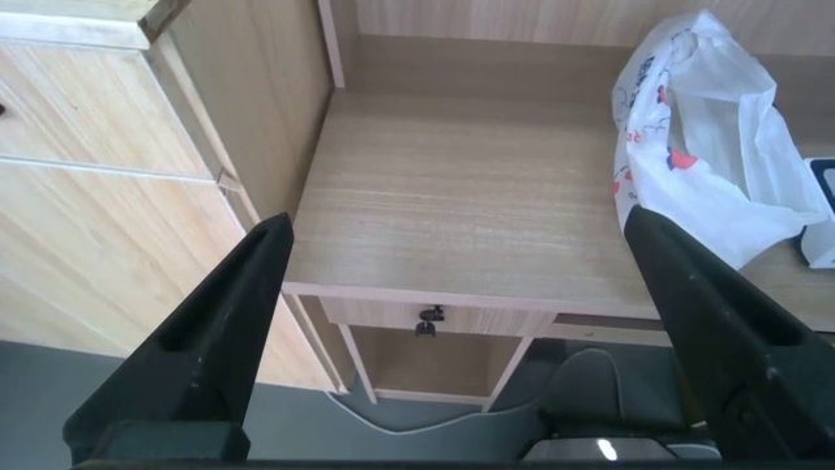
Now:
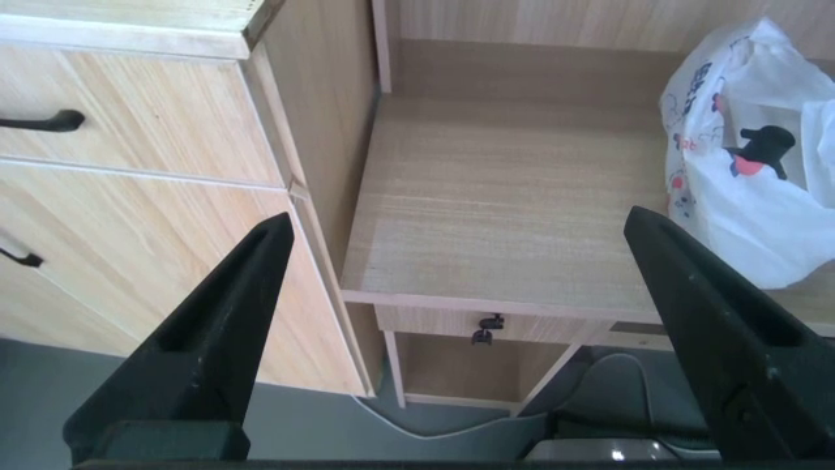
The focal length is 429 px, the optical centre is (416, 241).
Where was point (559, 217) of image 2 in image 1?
[502, 209]
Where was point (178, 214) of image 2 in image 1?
[116, 207]
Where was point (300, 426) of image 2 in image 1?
[273, 422]
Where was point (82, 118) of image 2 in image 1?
[3, 109]
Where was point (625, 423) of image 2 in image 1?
[601, 419]
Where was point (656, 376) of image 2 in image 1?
[628, 371]
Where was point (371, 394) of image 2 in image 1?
[342, 390]
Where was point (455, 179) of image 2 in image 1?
[402, 172]
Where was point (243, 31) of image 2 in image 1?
[139, 21]
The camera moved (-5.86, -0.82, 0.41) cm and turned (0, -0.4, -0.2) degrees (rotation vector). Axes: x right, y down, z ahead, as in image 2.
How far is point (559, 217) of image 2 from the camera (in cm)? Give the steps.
Same point in image 1: (502, 209)
Lens distortion: small
Without the rotation = (502, 209) rotated by (0, 0.4, 0.2) degrees = (505, 209)
Parallax in x = 505 - 559 = -54 px
Pixels from centre = 505 - 416 = 89 px
Depth = (focal length × move right - pixels from centre × move ahead) / parallax = (429 × (-5.86) - 89 × 0.41) / (-54) = (-2513.94 - 36.49) / (-54) = -2550.43 / (-54) = 47.2 cm
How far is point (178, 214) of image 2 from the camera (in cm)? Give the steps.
Same point in image 1: (116, 207)
Lens distortion: small
Without the rotation = (116, 207) rotated by (0, 0.4, 0.2) degrees = (121, 206)
Parallax in x = 121 - 178 = -57 px
Pixels from centre = 121 - 416 = -295 px
Depth = (focal length × move right - pixels from centre × move ahead) / parallax = (429 × (-5.86) - (-295) × 0.41) / (-57) = (-2513.94 - (-120.95)) / (-57) = -2392.99 / (-57) = 42.0 cm
